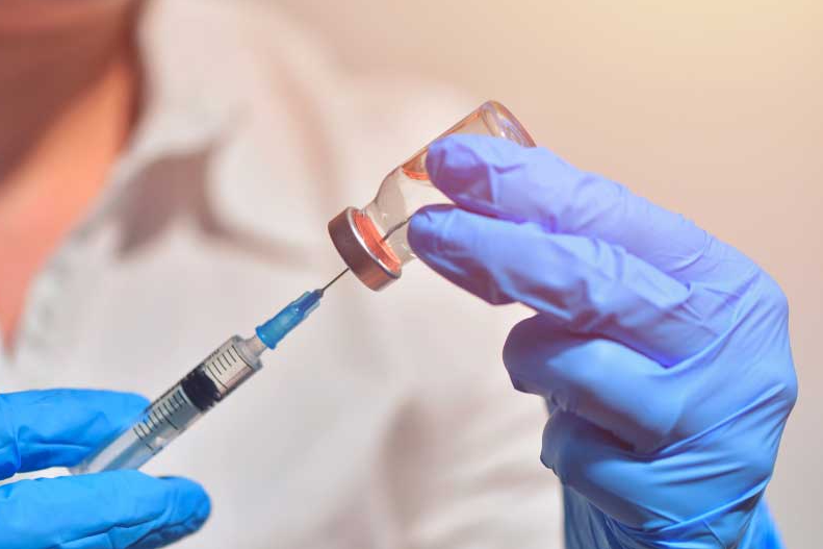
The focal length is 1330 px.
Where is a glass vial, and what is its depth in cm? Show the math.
Pixel: (402, 199)
Edges: (348, 264), (506, 107)
Size in pixels = √((506 - 348)² + (264 - 107)²) = 223 px
Real size ≈ 5.3 cm
Distance from the camera = focal length · real size / size in pixels = 1330 · 5.3 / 223 = 31.6 cm
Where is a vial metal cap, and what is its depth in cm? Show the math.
Pixel: (359, 252)
Edges: (334, 217), (384, 287)
Size in pixels = √((384 - 334)² + (287 - 217)²) = 86 px
Real size ≈ 1.9 cm
Distance from the camera = focal length · real size / size in pixels = 1330 · 1.9 / 86 = 29.4 cm
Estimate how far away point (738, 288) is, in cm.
30.9
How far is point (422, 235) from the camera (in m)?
0.299
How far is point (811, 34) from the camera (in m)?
0.394
